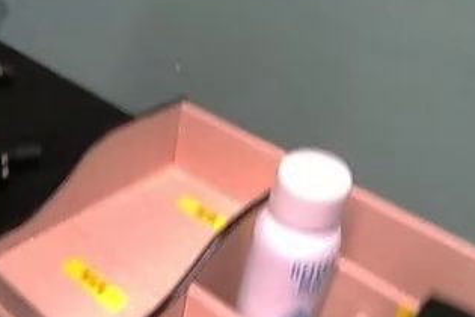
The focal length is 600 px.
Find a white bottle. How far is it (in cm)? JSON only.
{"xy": [293, 255], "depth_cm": 28.3}
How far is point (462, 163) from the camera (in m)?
0.458
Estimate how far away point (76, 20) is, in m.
0.711
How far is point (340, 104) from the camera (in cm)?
51.2
